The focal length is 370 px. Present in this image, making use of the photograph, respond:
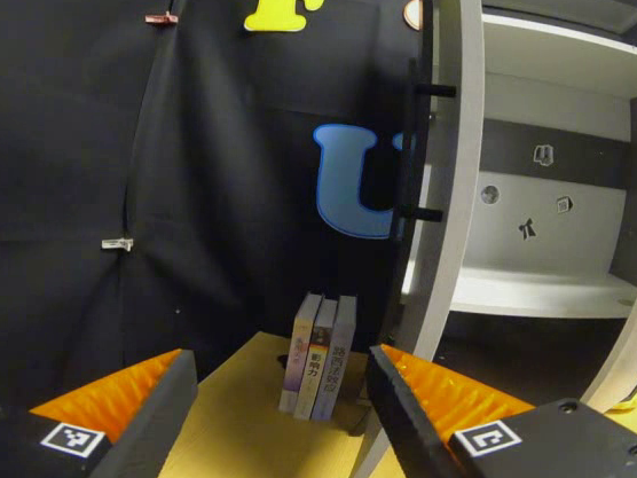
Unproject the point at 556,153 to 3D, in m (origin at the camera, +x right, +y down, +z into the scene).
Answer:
(0.506, -0.177, 0.633)

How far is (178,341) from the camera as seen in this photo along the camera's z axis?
108.1cm

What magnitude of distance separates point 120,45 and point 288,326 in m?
0.978

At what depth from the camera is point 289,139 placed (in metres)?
0.918

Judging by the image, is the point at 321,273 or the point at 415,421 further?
the point at 321,273

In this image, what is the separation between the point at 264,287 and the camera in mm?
1013

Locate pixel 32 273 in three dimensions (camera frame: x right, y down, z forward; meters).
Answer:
(-0.611, 0.116, 0.620)

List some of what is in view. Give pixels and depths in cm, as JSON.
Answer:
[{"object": "cabinet", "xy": [558, 291], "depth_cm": 53.7}]

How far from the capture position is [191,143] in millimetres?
930

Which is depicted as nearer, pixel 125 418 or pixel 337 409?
pixel 125 418

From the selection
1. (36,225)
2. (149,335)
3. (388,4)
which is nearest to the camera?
(36,225)

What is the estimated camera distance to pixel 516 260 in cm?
70.4

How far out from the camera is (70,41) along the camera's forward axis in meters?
0.537

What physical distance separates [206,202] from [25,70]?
61.5 centimetres

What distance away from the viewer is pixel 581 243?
0.660m

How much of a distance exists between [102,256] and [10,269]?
0.973ft

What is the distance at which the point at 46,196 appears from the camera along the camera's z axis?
0.622 metres

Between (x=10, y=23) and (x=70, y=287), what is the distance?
0.691 meters
